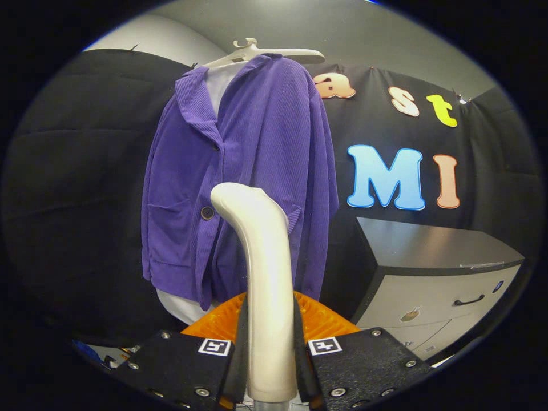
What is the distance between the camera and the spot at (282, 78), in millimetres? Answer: 268 mm
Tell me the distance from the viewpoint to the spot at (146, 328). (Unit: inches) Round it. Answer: 27 in
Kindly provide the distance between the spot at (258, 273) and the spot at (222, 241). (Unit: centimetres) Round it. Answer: 16 cm
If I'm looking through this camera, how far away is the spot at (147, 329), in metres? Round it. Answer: 0.68 m
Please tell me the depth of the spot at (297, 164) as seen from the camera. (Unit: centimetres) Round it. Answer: 27 cm
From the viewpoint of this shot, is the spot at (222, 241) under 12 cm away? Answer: no
